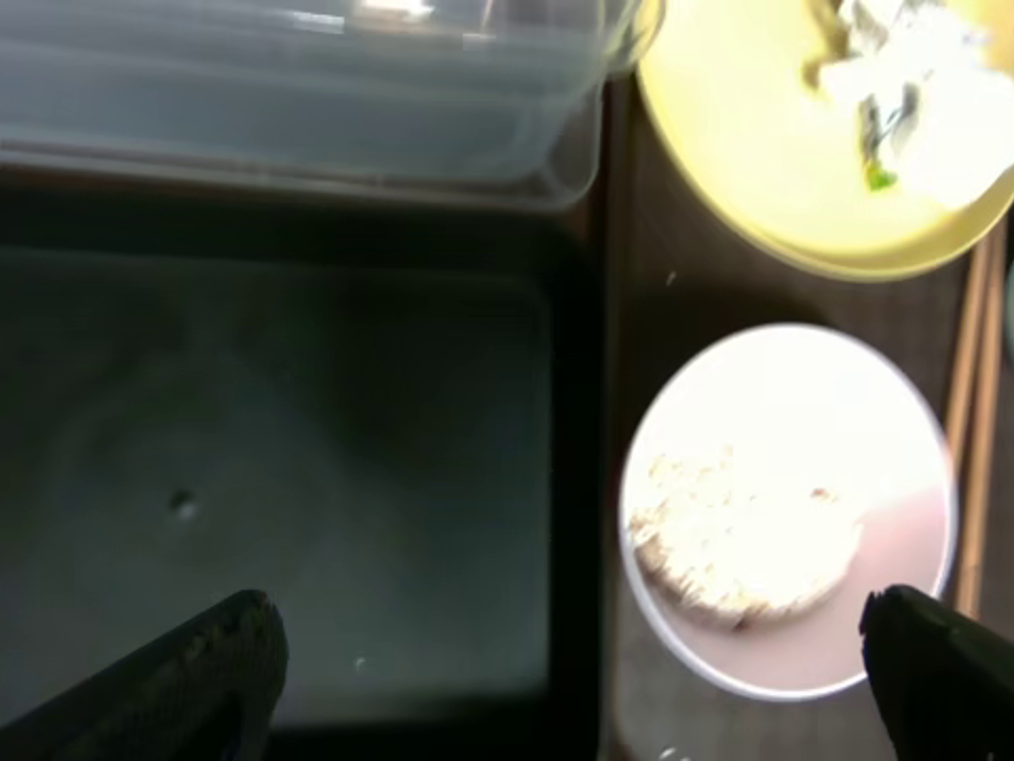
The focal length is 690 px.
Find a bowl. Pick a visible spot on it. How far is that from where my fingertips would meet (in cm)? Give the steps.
Where the fingertips would meet: pixel (562, 625), depth ≈ 9.5 cm
Bowl: pixel (786, 392), depth ≈ 25.7 cm
Ahead = object depth - fingertip depth = 25.7 - 9.5 = 16.2 cm
Right of the fingertips ≈ 8.2 cm
Down from the fingertips ≈ -3.0 cm
Straight-line distance = √(ahead² + right² + down²) = √(16.2² + 8.2² + (-3.0)²) = 18.4 cm
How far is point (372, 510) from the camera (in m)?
0.238
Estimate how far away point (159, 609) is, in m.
0.221
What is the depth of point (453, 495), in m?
0.245
